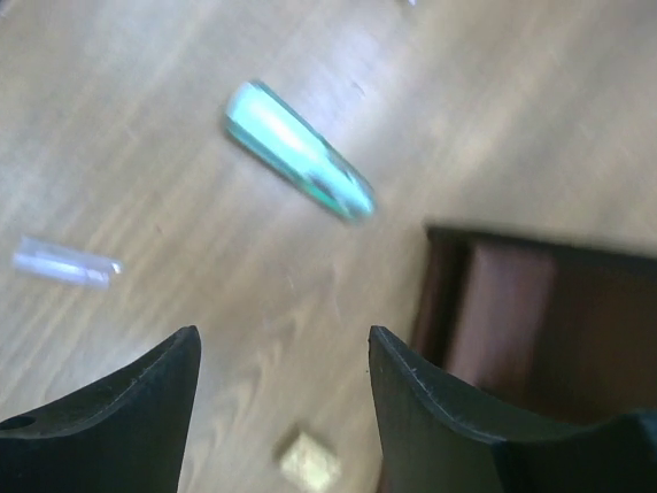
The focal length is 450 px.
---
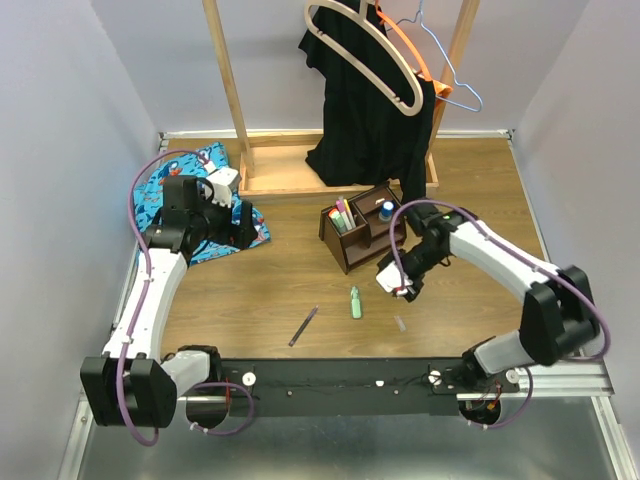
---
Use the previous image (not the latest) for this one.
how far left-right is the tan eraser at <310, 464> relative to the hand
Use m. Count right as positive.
0.011
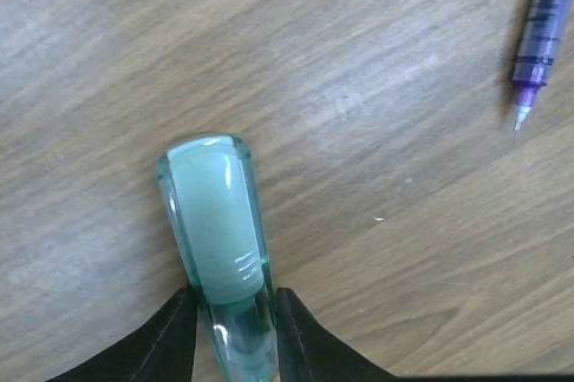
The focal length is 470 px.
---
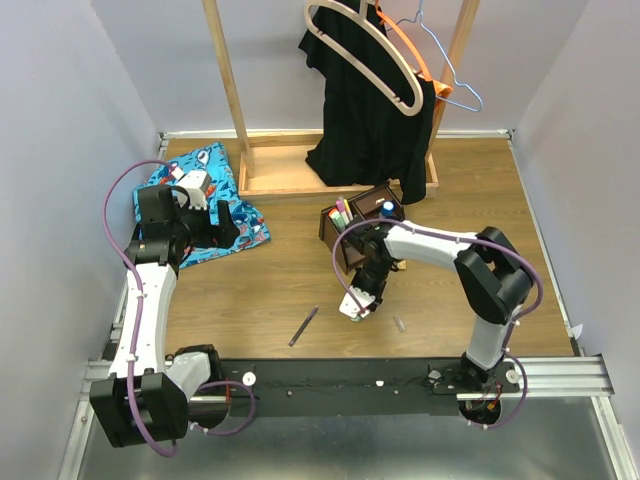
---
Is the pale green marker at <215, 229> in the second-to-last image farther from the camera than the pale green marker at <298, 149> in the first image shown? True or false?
False
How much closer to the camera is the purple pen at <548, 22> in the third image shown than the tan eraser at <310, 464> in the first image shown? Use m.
0.115
